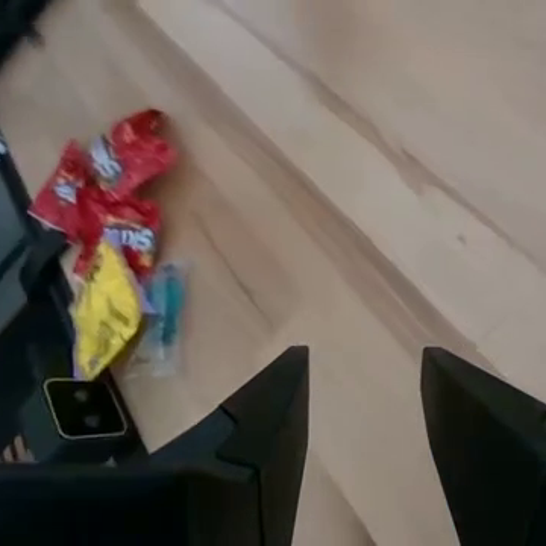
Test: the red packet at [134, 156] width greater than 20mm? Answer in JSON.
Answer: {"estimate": true}
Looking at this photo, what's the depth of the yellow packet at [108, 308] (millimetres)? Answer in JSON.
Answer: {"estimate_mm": 307}
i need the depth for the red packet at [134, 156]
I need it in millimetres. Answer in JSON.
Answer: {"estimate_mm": 330}
